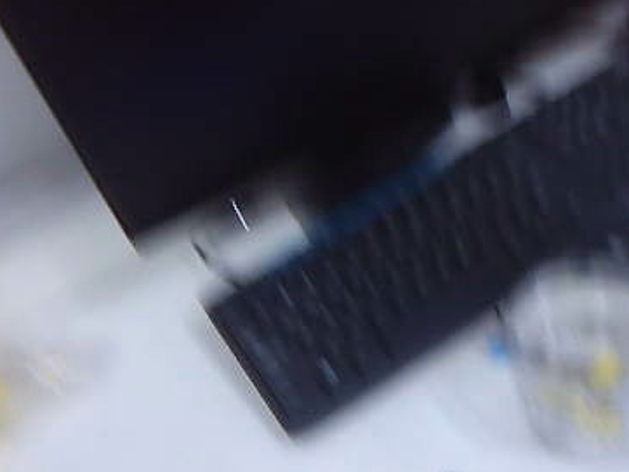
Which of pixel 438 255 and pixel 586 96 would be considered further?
pixel 586 96

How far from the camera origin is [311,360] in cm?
54.1

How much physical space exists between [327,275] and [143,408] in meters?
0.159

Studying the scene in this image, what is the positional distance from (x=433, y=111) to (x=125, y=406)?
1.155 ft

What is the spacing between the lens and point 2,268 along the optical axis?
654 mm

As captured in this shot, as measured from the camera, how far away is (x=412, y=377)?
0.537 metres

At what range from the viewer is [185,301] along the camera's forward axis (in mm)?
661

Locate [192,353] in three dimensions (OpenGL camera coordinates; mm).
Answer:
(-90, -87, -615)

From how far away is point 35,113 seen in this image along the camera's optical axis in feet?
2.146

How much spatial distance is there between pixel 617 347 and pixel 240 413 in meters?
0.258

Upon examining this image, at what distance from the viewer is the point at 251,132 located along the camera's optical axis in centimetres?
57.5

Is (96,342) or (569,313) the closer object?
(569,313)

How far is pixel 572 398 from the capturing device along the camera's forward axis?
0.479 m

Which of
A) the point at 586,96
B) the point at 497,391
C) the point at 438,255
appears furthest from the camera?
the point at 586,96

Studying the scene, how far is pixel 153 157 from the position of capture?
0.554m

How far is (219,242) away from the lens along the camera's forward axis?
70.4 cm

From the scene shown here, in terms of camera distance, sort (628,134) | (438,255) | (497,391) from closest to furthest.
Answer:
(497,391)
(438,255)
(628,134)

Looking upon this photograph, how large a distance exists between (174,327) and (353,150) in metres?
0.209

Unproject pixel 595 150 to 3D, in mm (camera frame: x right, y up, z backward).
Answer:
(224, 68, -608)

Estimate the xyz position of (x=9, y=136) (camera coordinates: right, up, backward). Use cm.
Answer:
(-23.7, 8.0, -65.5)

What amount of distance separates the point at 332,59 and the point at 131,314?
0.267 m

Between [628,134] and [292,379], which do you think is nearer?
[292,379]

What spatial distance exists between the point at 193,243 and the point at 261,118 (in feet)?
0.573
